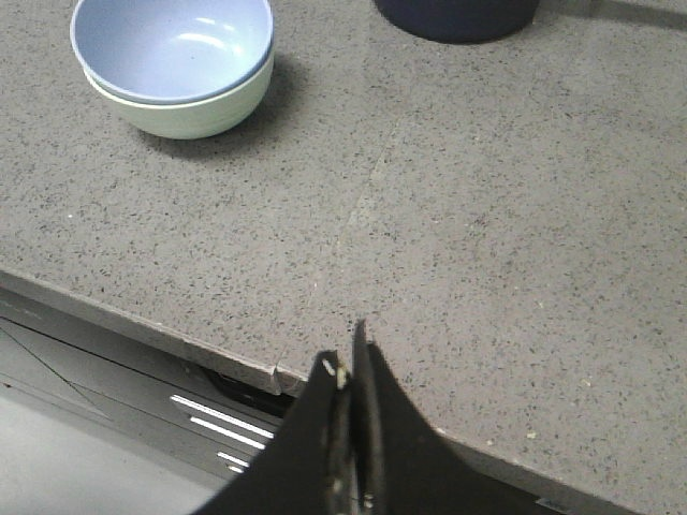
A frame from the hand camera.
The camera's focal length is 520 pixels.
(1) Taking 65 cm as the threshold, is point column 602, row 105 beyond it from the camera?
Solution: No.
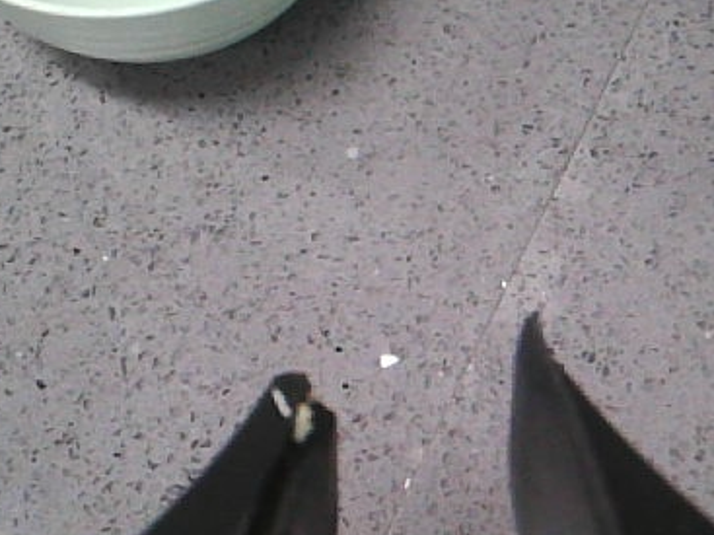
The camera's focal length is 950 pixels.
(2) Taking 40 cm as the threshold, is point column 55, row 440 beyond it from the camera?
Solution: No.
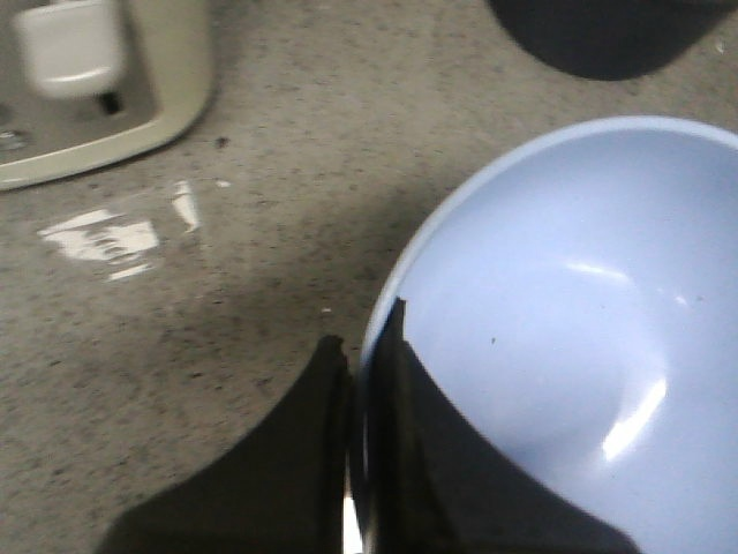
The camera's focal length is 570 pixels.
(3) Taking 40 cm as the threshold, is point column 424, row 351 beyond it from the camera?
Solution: No.
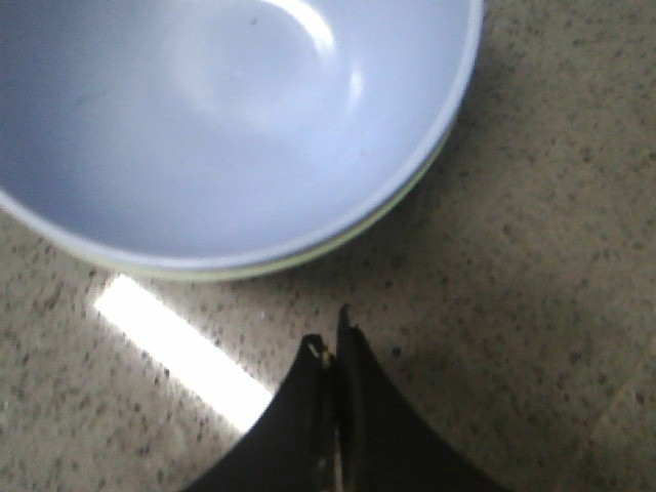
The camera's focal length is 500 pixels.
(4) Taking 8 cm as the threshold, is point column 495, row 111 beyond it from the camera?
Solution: Yes.
